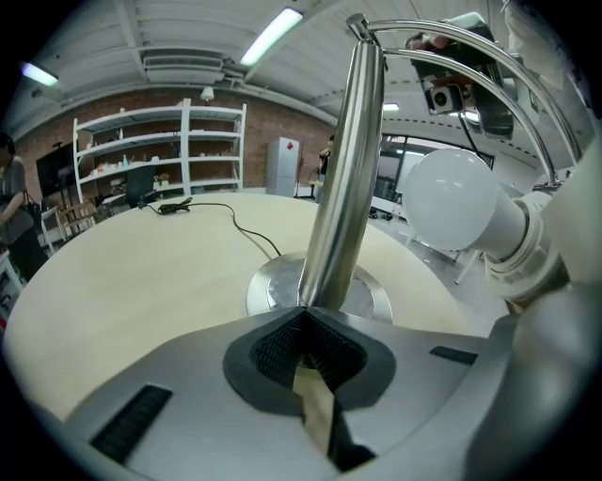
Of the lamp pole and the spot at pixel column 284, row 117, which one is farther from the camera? The spot at pixel column 284, row 117.
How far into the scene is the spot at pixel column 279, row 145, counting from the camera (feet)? Roughly 8.5 feet.
